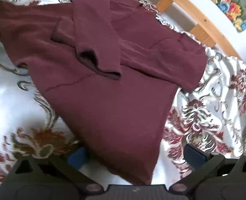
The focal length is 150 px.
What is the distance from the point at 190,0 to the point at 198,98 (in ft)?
1.72

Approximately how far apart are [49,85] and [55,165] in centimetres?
10.5

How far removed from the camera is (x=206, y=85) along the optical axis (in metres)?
0.34

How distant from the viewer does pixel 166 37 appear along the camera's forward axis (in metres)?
0.40

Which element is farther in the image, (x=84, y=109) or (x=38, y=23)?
(x=38, y=23)

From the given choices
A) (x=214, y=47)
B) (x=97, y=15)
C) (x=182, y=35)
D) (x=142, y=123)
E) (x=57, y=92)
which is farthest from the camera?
(x=214, y=47)

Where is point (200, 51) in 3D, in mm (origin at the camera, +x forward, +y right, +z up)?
(418, 254, 167)

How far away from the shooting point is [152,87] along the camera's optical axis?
257mm

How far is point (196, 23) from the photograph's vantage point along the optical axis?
52.1 cm

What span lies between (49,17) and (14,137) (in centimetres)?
23.9

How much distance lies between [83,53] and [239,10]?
2.347ft

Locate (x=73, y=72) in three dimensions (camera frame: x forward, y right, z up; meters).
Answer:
(0.188, -0.066, 0.038)

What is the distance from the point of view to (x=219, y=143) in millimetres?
210

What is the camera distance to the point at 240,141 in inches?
10.59

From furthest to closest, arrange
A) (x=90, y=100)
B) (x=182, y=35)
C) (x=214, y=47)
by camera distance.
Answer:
(x=214, y=47), (x=182, y=35), (x=90, y=100)

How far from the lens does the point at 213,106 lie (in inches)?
12.05

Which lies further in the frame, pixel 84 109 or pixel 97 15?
pixel 97 15

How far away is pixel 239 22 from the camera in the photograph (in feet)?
1.47

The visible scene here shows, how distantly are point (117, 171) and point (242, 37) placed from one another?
76.2 centimetres

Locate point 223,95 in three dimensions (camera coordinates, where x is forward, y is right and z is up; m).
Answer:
(0.343, 0.280, 0.016)

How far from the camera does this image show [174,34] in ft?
1.51

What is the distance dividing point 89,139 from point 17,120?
7.8 cm

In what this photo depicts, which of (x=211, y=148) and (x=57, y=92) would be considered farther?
(x=211, y=148)
